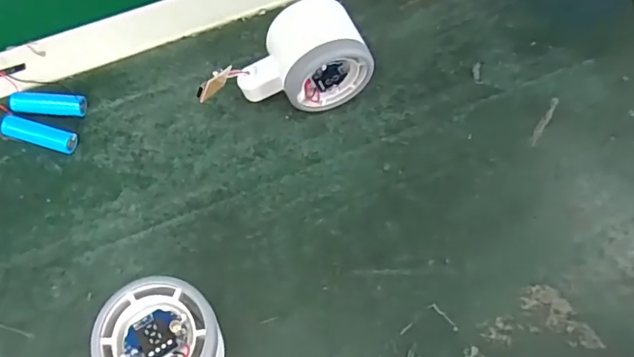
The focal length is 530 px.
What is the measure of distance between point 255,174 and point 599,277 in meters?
0.21

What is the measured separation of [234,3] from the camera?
0.41 m

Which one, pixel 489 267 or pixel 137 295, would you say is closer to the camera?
pixel 137 295

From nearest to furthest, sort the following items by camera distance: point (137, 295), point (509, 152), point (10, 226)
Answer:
1. point (137, 295)
2. point (10, 226)
3. point (509, 152)

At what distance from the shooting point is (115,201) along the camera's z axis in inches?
12.84

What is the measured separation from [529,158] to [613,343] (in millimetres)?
117

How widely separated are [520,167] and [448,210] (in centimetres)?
6.0

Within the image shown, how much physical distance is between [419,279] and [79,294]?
0.20m

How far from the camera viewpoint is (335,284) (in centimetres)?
31.3

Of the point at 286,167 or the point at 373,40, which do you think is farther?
the point at 373,40

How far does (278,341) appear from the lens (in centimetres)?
29.8

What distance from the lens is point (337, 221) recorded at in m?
0.33

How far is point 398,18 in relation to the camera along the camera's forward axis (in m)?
0.41

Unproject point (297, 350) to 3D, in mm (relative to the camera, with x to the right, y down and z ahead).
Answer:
(-12, 96, 296)

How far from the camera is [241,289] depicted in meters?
0.31

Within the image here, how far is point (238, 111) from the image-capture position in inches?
14.36

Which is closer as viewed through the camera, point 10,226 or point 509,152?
point 10,226

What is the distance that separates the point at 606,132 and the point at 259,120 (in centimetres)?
23.1

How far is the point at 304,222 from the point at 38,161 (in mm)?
182

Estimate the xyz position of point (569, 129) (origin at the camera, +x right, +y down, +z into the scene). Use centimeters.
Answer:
(16.6, -3.3, 37.5)

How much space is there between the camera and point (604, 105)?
0.39 m

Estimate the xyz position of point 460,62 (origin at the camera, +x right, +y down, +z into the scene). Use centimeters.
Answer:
(10.2, -8.4, 39.7)

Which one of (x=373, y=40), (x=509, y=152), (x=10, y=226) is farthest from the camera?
(x=373, y=40)
